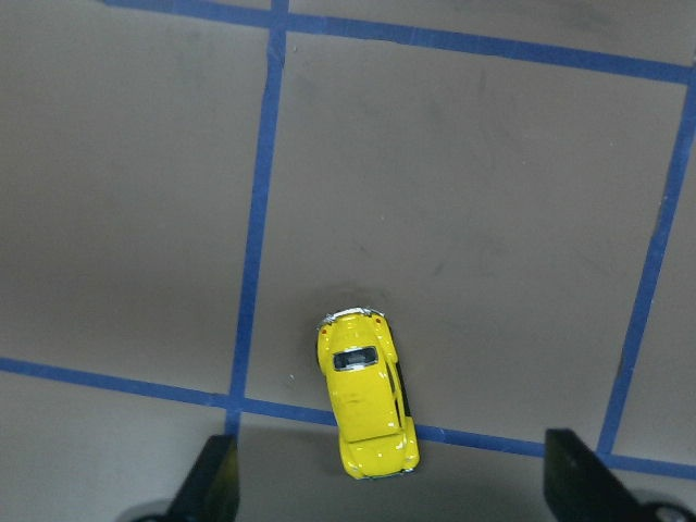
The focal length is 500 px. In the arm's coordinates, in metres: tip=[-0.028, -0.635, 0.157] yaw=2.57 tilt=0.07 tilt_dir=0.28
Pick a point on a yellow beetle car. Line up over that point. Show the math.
Yellow beetle car: at (356, 352)
Going straight down, the gripper lands at: (381, 324)
Gap right in the image ≈ -0.016 m
Gap up in the image ≈ -0.013 m
Image right, in the arm's axes = (cos(yaw), sin(yaw)) = (cos(2.57), sin(2.57)) = (-0.841, 0.541)
Image up, in the arm's axes = (-sin(yaw), cos(yaw)) = (-0.541, -0.841)
Move = gap right × image right + gap up × image up = -0.016 × (-0.841, 0.541) + (-0.013) × (-0.541, -0.841) = (0.020, 0.002) m
Goal = tip + move = (-0.028, -0.635) + (0.020, 0.002) = (-0.008, -0.633) m
Length of the move = √(0.020² + 0.002²) = 0.02010 m
Lined up before moving (within 0.02 m)? 0.02010 ≥ 0.02, so no
